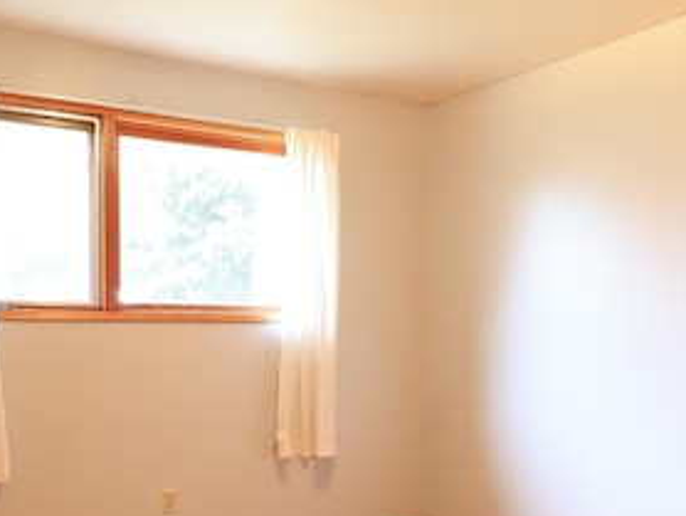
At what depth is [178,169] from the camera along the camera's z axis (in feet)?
13.6

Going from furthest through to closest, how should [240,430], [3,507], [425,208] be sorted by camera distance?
1. [425,208]
2. [240,430]
3. [3,507]

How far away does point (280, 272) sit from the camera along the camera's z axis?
422cm

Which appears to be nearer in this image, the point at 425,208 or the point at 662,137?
the point at 662,137

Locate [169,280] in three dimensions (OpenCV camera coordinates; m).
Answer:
(-0.83, 0.12, 4.05)

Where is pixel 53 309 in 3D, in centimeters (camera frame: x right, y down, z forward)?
(-128, 24, 370)

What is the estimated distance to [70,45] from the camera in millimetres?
3833

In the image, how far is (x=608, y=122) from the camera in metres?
3.76

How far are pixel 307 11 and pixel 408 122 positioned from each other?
1.49 metres

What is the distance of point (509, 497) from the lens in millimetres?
4103

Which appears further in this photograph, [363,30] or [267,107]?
[267,107]

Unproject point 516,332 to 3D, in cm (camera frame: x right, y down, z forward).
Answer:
(86, 38, 416)

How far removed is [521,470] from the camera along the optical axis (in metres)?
4.05

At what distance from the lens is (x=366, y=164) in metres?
4.67

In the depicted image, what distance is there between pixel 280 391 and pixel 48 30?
191cm

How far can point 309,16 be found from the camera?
3514mm

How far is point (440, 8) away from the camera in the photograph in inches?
135

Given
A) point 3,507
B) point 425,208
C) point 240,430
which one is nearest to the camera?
point 3,507

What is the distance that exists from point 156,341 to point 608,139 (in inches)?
87.4

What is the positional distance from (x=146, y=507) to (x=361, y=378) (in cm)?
136

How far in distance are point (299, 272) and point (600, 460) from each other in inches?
66.8

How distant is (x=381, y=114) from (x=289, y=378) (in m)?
1.56

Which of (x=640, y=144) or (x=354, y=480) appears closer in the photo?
(x=640, y=144)
